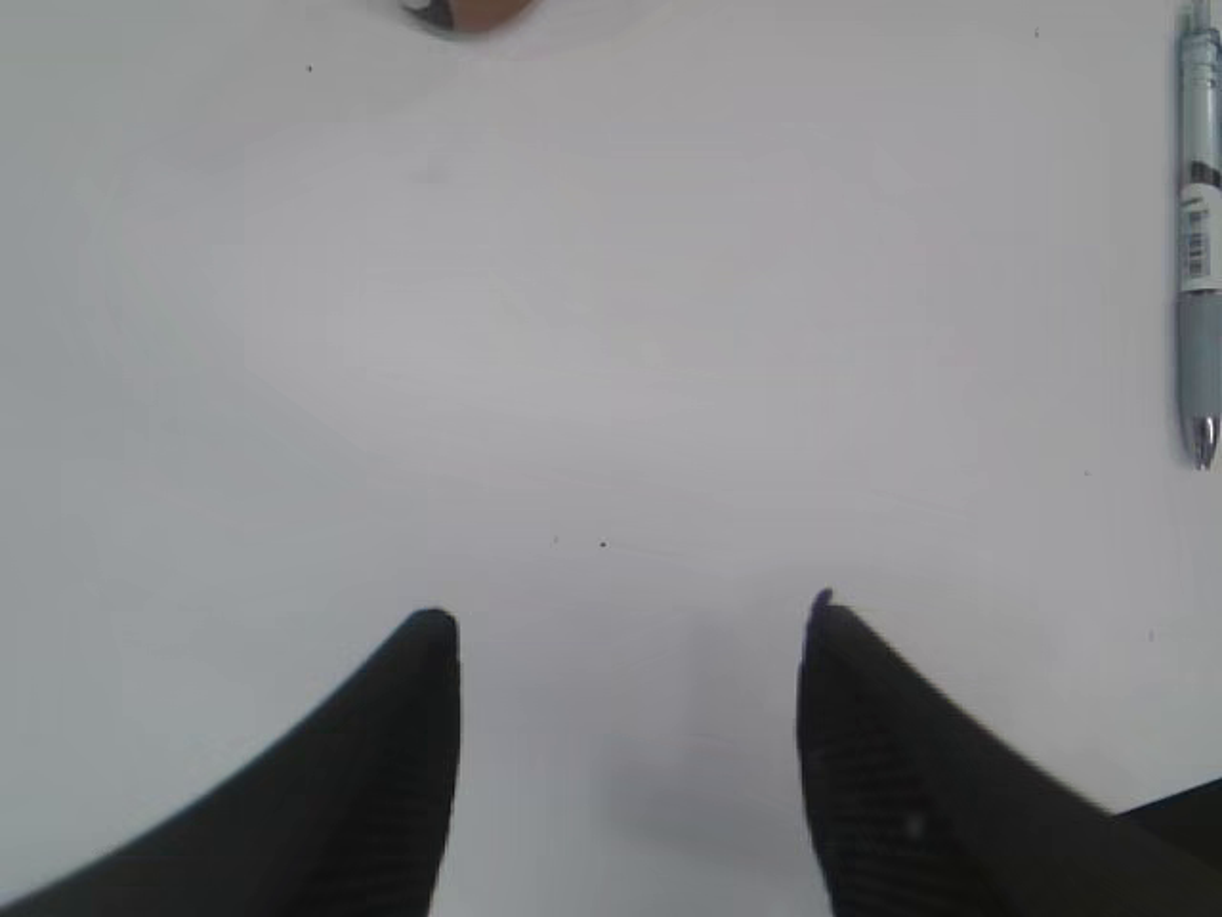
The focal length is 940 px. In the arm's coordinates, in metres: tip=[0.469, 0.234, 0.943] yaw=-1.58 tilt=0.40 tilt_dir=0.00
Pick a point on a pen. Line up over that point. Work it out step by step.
Pen: at (1198, 310)
Spot straight below the gripper: (623, 545)
Offset right in the image ≈ 0.178 m
Offset up in the image ≈ 0.076 m
Image right, in the arm's axes = (cos(yaw), sin(yaw)) = (cos(-1.58), sin(-1.58)) = (-0.009, -1.000)
Image up, in the arm's axes = (-sin(yaw), cos(yaw)) = (1.000, -0.009)
Move = offset right × image right + offset up × image up = 0.178 × (-0.009, -1.000) + 0.076 × (1.000, -0.009) = (0.074, -0.179) m
Goal = tip + move = (0.469, 0.234) + (0.074, -0.179) = (0.543, 0.055) m
Length of the move = √(0.074² + (-0.179)²) = 0.194 m
Lined up before moving (within 0.02 m)? 0.194 ≥ 0.02, so no
